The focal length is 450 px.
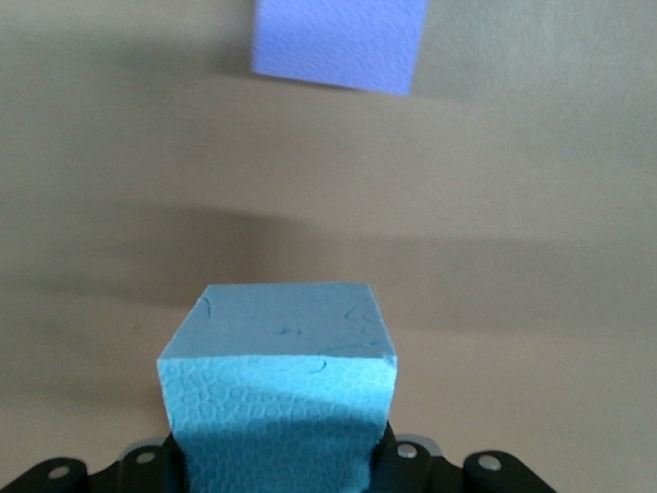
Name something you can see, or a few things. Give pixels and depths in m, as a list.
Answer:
- blue block (277, 417): 0.114 m
- purple block (341, 25): 0.156 m

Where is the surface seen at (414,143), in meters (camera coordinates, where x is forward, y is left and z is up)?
(0.234, -0.044, 0.053)

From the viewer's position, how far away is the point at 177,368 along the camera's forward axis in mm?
109

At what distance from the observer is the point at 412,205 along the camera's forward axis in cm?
24.8

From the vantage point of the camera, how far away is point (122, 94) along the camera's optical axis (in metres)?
0.22

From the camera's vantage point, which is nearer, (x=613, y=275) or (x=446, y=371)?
(x=613, y=275)

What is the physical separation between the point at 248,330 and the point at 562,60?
198mm

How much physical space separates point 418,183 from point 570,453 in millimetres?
237

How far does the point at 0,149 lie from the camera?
236mm

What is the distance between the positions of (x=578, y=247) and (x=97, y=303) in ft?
0.95

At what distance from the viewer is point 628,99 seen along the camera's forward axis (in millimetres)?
224

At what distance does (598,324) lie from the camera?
279mm

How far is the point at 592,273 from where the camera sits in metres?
0.26

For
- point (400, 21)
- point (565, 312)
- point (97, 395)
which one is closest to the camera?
point (400, 21)

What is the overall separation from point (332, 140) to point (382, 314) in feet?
0.36

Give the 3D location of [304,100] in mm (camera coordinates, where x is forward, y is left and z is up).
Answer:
(225, 12, 73)

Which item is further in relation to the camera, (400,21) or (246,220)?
(246,220)

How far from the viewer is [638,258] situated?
260 mm
